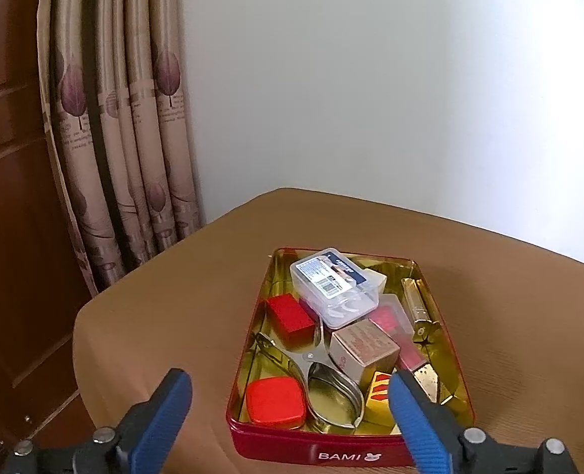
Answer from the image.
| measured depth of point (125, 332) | 33.1 centimeters |
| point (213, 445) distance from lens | 24.1 centimeters |
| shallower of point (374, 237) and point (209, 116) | Point (374, 237) |
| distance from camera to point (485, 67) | 48.3 centimeters |
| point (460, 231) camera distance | 60.3 centimeters |
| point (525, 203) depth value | 53.7 centimeters |
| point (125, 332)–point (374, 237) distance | 44.6 centimeters |
